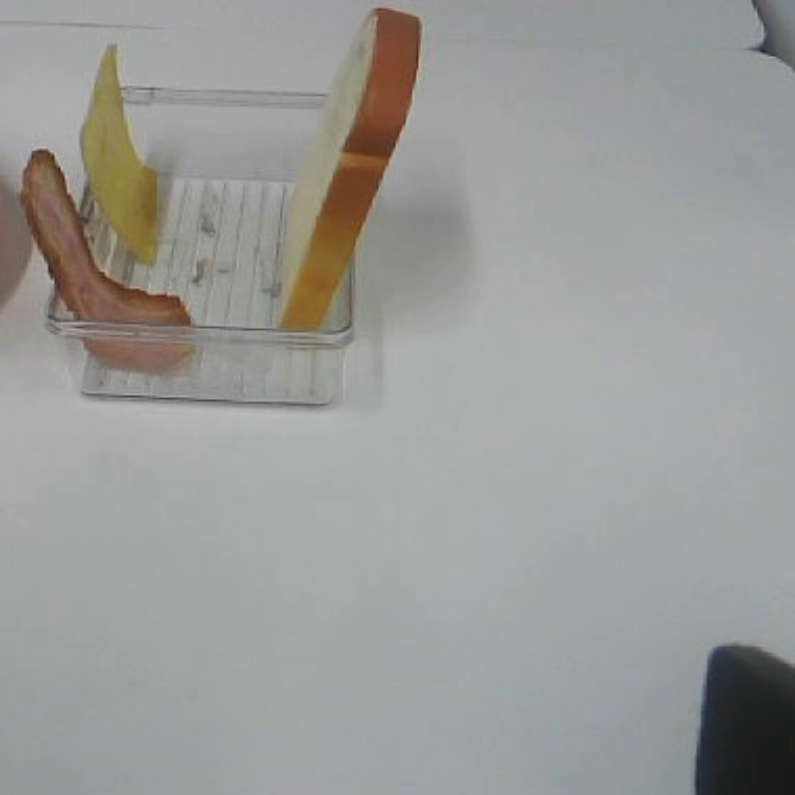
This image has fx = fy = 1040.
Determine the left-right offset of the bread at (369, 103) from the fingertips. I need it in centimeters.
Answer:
4.2 cm right.
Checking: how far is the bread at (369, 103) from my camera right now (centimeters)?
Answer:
About 41.6 cm.
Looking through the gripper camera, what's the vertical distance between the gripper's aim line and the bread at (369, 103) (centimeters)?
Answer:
5.7 cm up.
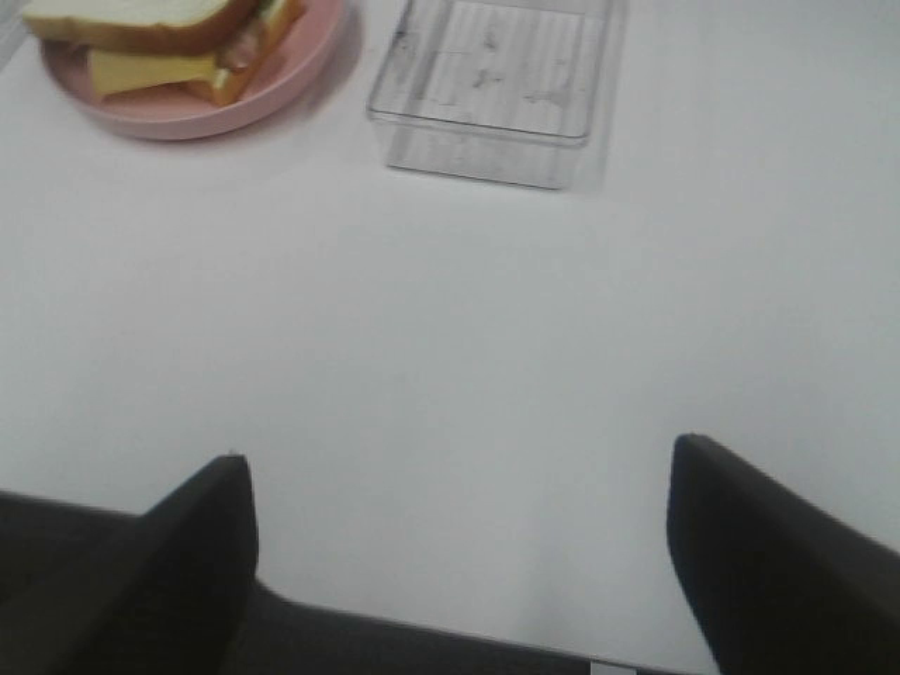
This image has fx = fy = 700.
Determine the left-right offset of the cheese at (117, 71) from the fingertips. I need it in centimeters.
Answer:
20.9 cm left.
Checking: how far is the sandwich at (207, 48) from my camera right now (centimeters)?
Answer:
About 45.7 cm.
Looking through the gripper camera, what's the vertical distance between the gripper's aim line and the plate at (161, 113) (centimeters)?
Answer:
2.8 cm up.
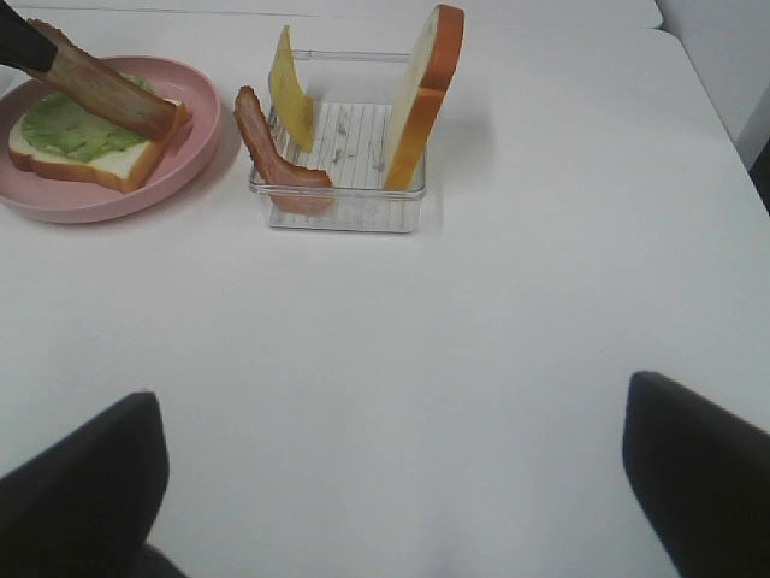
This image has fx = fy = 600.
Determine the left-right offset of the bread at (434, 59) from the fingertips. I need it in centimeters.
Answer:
4.1 cm right.
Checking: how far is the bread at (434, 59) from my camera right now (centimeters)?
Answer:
About 41.6 cm.
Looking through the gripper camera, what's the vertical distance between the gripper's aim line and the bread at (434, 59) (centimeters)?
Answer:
5.8 cm up.
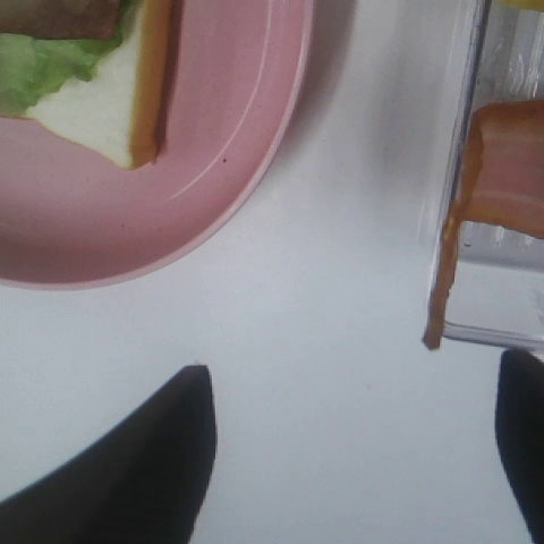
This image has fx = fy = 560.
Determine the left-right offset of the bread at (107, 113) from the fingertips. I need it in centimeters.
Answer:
7.8 cm left.
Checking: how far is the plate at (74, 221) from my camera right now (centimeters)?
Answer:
About 22.6 cm.
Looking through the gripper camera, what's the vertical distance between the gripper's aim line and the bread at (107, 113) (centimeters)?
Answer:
4.7 cm up.
